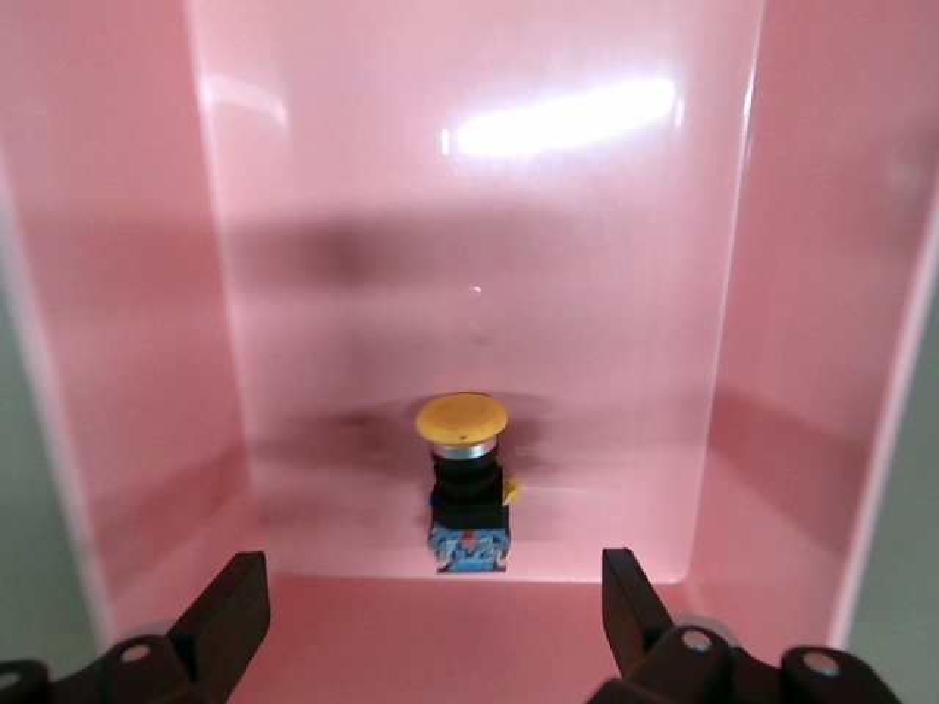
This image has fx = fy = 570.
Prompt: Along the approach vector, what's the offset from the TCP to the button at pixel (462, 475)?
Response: Approx. 7.5 cm.

